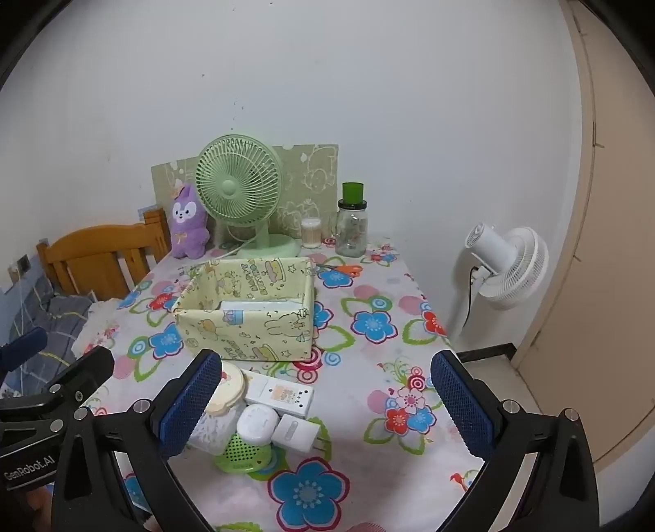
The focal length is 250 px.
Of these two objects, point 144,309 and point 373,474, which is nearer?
point 373,474

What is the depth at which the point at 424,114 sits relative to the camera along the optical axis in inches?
22.83

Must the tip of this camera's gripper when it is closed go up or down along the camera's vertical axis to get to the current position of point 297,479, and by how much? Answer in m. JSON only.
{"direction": "down", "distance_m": 0.179}

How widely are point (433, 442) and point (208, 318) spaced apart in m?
0.327

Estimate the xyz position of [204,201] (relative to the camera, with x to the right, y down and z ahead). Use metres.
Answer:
(-0.287, -0.186, 0.526)

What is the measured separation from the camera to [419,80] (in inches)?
20.49

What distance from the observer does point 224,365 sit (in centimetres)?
29.6

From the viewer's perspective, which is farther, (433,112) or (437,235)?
(437,235)

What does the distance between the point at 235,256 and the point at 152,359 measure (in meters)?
0.386

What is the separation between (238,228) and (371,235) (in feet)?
1.380

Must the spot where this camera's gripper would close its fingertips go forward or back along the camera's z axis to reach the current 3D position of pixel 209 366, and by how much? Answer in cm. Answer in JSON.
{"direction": "back", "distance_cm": 3.5}

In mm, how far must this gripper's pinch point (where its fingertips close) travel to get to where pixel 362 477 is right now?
201

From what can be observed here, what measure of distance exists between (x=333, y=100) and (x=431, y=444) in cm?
77.1

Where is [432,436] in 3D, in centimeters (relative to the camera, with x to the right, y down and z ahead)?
(13.2, 19.2, 24.6)

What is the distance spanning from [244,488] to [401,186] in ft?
2.575

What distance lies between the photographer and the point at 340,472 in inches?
8.58

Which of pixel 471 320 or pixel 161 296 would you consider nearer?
pixel 161 296

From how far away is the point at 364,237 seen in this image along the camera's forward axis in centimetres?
63.6

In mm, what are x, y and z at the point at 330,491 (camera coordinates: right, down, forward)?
(5, 224, 198)

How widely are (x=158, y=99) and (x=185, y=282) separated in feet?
1.933

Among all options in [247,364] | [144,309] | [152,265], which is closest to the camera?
[247,364]

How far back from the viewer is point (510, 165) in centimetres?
64.4

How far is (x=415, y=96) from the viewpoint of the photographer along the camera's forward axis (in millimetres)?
551

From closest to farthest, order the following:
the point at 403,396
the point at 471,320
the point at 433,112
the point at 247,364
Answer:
the point at 403,396 < the point at 247,364 < the point at 433,112 < the point at 471,320

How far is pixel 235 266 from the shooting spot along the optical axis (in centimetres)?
43.4

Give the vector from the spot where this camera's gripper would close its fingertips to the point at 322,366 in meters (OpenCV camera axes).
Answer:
(-0.005, 0.090, 0.225)

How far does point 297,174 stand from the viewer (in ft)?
2.210
